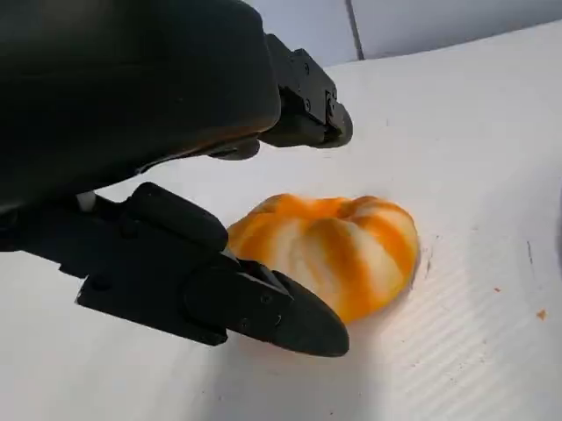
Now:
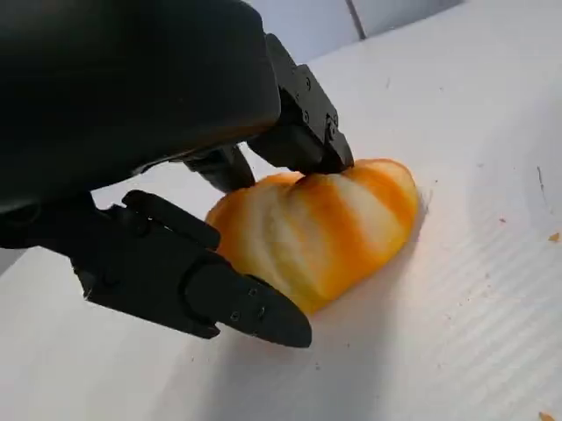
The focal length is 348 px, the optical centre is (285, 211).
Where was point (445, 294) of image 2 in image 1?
[445, 355]
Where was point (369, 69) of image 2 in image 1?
[369, 96]
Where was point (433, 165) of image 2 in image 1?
[433, 218]
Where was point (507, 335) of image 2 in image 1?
[500, 404]
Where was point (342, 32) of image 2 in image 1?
[343, 48]
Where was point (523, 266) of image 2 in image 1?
[514, 338]
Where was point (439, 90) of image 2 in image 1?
[438, 136]
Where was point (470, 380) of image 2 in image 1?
out of view
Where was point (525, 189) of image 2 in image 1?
[517, 261]
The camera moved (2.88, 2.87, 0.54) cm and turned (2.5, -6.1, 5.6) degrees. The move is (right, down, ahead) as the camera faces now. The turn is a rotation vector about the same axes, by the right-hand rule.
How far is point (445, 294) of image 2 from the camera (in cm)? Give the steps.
Match in image 1: (445, 355)
Lens distortion: small
With the camera's turn undone = (445, 355) rotated by (-2.5, 6.1, -5.6) degrees = (512, 363)
Shift in y = 363 − 294 = 69 px
Pixels from centre = 363 − 211 = 152 px
Depth = (focal length × move down − pixels from centre × move ahead) ÷ shift = (348 × 2.87 − 152 × 0.54) ÷ 69 = (998.76 − 82.08) ÷ 69 = 916.68 ÷ 69 = 13.3 cm
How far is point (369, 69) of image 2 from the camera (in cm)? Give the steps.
Match in image 1: (369, 96)
Lens distortion: small
With the camera's turn undone = (369, 96) rotated by (-2.5, 6.1, -5.6) degrees = (397, 100)
Shift in y = 100 − 69 = 31 px
Pixels from centre = 100 − 211 = -111 px
Depth = (focal length × move down − pixels from centre × move ahead) ÷ shift = (348 × 2.87 − (-111) × 0.54) ÷ 31 = (998.76 − (-59.94)) ÷ 31 = 1058.7 ÷ 31 = 34.2 cm
